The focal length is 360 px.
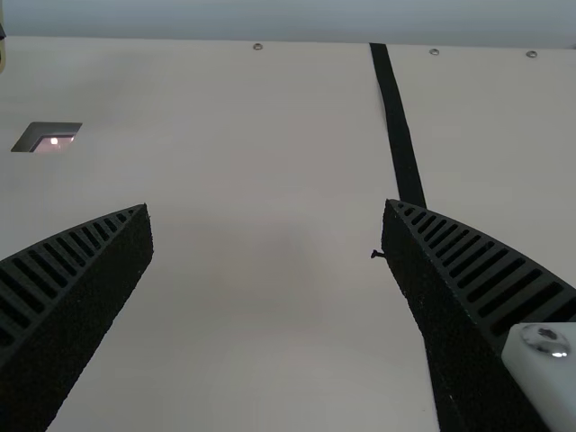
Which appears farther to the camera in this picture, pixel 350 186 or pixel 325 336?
pixel 350 186

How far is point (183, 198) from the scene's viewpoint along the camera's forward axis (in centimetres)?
34.2

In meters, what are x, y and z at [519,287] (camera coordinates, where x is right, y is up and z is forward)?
(0.049, -0.015, 0.075)

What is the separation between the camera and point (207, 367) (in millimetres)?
252

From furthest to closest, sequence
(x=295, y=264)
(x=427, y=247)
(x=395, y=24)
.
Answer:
(x=395, y=24), (x=295, y=264), (x=427, y=247)

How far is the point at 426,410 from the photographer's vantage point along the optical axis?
236mm

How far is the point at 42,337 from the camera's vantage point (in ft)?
0.229

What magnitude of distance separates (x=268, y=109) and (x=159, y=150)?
5.36 inches

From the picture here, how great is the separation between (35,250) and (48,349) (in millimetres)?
27

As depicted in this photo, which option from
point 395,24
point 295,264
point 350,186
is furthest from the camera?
point 395,24

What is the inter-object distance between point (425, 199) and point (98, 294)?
0.314 m

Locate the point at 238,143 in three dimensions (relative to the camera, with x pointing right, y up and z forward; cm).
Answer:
(-5.5, 7.9, 38.9)

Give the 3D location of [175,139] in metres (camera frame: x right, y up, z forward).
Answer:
(-0.125, 0.085, 0.392)

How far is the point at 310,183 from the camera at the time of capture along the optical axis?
35.5 centimetres

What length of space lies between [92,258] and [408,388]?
23.2 cm

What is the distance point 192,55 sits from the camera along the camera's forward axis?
49.6 cm

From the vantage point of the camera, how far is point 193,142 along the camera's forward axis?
38.9 cm

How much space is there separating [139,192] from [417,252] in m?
0.311

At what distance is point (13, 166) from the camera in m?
0.367

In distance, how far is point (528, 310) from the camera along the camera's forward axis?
7.0cm

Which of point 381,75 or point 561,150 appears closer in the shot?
point 561,150

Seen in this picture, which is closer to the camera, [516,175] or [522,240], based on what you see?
[522,240]

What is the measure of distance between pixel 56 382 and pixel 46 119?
1.442 ft
